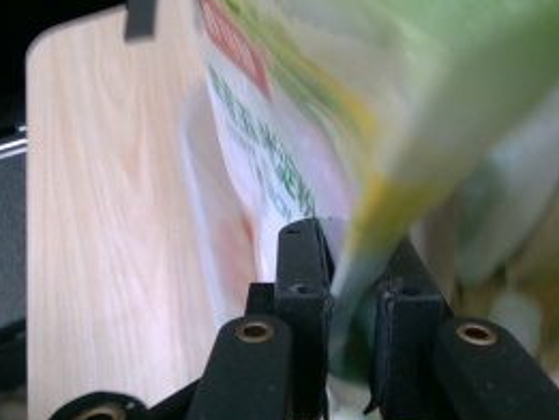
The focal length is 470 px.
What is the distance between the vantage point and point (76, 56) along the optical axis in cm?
32.9

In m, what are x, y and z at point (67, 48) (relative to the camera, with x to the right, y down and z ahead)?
(-0.149, -0.114, 0.334)

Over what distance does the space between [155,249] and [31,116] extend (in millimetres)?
138

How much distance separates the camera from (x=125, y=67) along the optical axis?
31.8 centimetres

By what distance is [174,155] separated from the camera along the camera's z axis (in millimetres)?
280

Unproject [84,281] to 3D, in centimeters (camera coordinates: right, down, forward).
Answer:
(-10.5, 3.9, 25.2)

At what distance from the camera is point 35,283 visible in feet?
0.84

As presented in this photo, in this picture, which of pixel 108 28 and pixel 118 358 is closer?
pixel 118 358

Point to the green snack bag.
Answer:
[416, 84]

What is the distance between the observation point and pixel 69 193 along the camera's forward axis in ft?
0.91

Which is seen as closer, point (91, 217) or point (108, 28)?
point (91, 217)

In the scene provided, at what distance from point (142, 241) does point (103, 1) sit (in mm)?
721

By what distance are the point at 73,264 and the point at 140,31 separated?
171 mm

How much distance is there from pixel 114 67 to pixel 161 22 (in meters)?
0.05

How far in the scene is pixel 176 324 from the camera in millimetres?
234

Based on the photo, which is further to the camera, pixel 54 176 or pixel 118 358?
pixel 54 176

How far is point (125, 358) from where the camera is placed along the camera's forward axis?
23.0cm

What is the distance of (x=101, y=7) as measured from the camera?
0.84 meters
